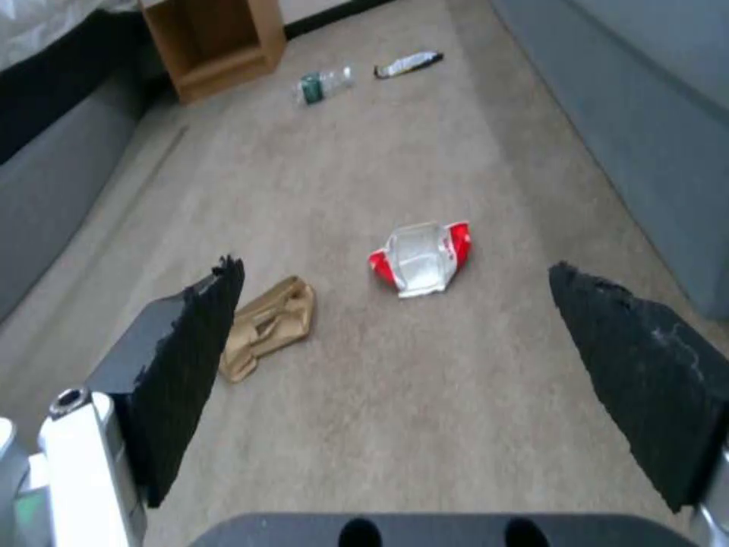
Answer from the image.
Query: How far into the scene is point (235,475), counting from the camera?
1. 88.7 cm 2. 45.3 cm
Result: 2
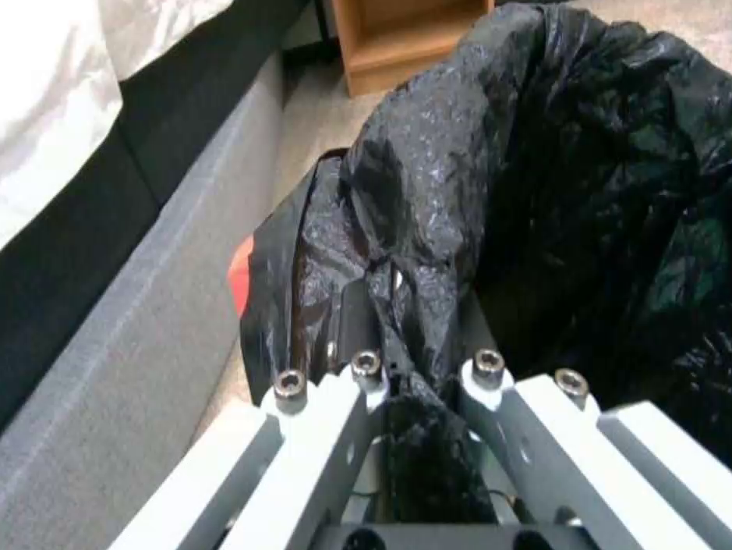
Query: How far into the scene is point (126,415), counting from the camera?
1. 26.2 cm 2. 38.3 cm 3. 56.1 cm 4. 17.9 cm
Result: 2
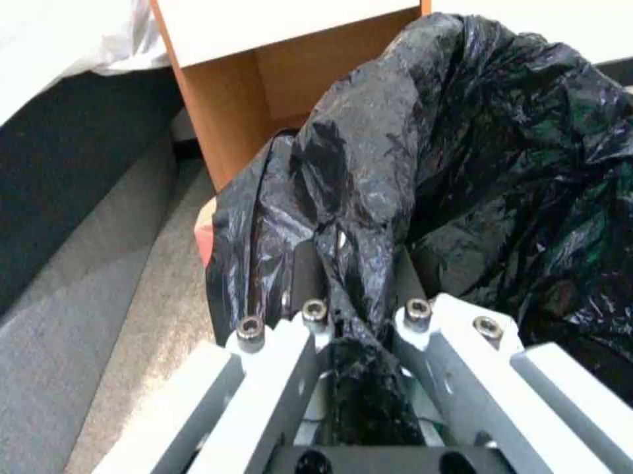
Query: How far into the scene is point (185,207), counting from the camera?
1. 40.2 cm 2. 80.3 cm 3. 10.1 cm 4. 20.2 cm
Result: 2
